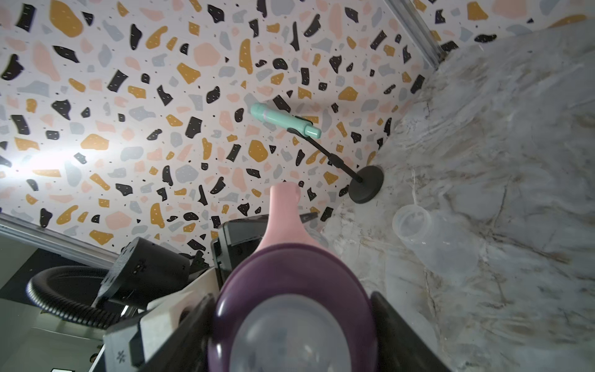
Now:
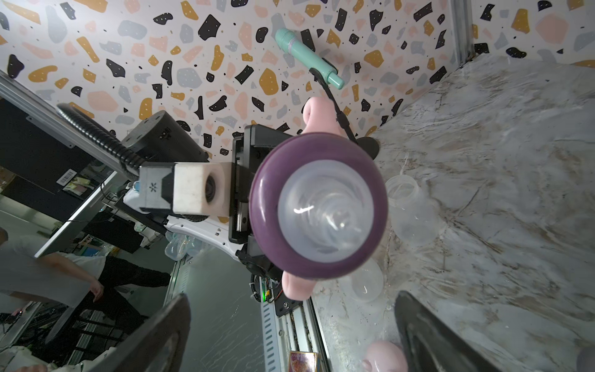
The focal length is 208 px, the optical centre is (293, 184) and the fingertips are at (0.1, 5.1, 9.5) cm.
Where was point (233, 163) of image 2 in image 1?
[217, 268]
